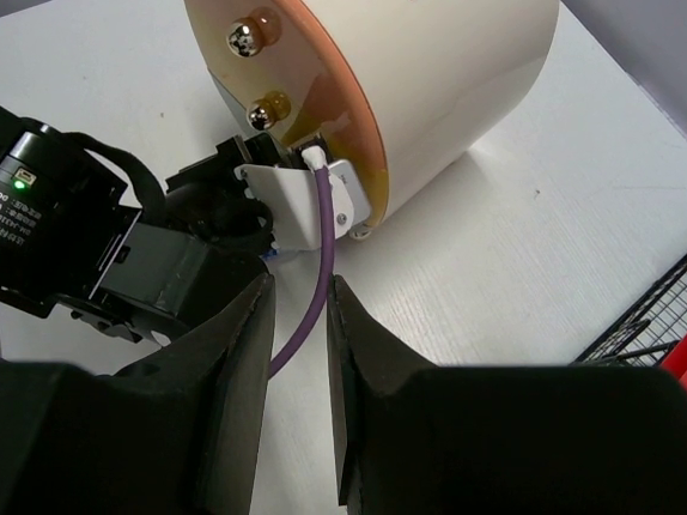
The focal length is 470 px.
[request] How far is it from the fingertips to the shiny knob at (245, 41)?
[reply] The shiny knob at (245, 41) is 0.18 m away.
